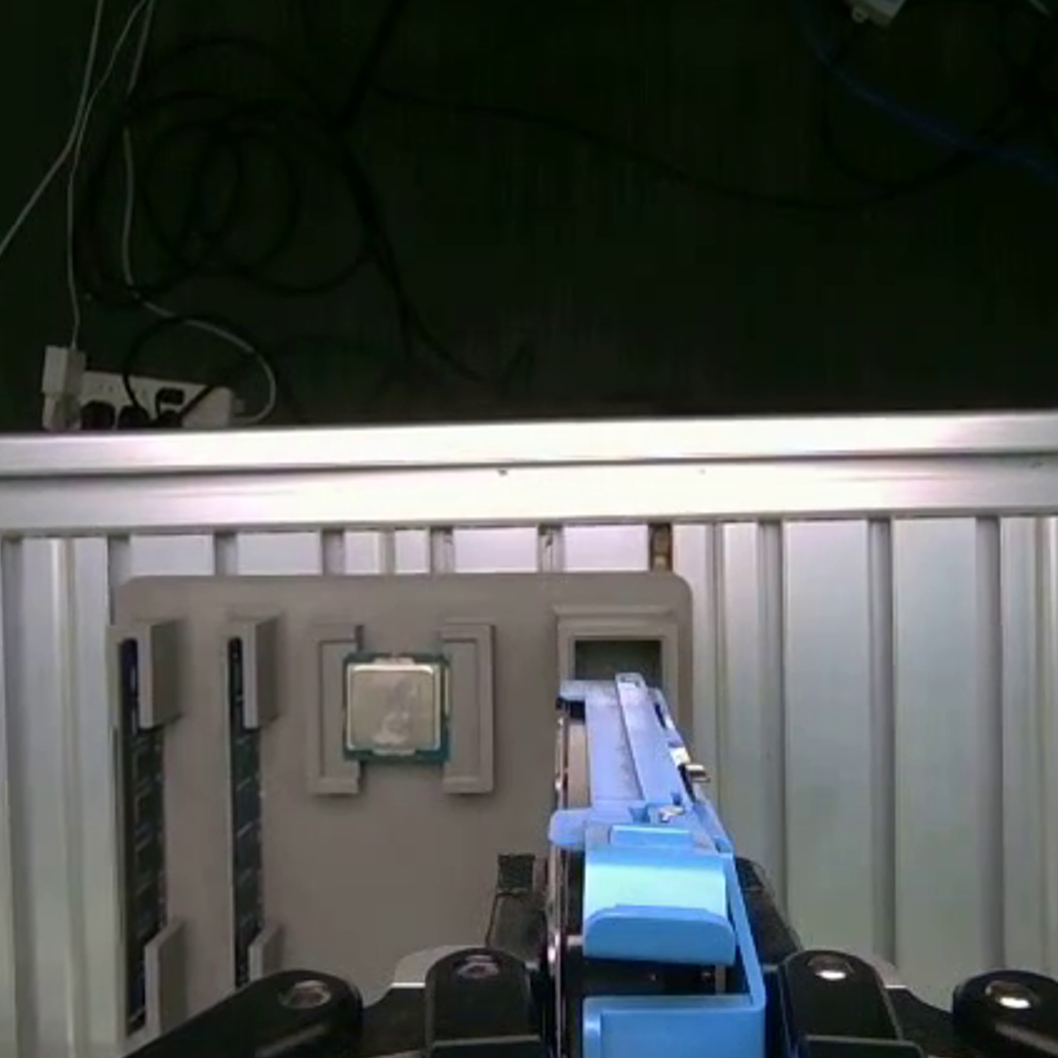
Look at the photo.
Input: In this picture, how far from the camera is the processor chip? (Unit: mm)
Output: 341mm
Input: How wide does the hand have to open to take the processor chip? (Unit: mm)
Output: 35mm
